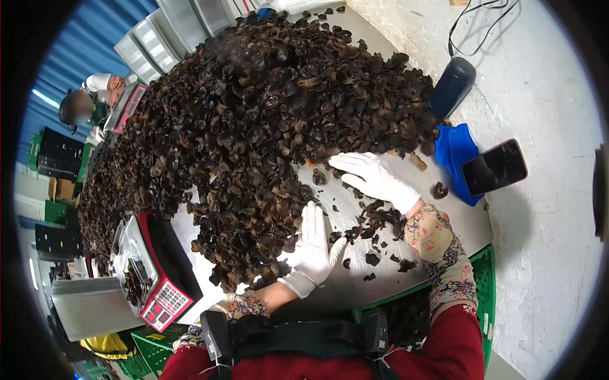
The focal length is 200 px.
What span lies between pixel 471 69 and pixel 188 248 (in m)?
0.797

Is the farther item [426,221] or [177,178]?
[177,178]

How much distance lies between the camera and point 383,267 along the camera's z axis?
36.0 centimetres

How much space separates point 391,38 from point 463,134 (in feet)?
1.273

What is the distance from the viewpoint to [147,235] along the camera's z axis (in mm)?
399

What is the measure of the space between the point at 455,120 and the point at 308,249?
1.521ft

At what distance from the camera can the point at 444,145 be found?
1.120 ft

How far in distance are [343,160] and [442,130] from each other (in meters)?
0.242

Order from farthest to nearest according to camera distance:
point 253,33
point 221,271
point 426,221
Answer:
point 253,33 → point 221,271 → point 426,221

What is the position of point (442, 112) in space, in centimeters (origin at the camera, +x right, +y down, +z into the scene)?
(32.2, -19.6, 36.5)

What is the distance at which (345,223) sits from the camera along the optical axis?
0.390 m

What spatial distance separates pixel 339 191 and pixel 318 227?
3.44 inches

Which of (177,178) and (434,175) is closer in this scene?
(434,175)

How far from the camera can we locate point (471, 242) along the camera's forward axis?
326 millimetres

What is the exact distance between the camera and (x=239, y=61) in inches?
12.35

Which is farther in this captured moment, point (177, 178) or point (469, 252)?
point (177, 178)

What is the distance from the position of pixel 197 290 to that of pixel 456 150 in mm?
717

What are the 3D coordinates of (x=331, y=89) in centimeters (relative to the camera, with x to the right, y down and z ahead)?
(4.3, -21.2, 35.9)

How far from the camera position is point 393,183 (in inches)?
13.35

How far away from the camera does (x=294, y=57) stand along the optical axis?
361 mm

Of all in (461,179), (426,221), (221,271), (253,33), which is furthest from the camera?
(253,33)

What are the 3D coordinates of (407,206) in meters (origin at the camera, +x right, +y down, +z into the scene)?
(0.178, 0.025, 0.328)

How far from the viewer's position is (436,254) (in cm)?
27.3
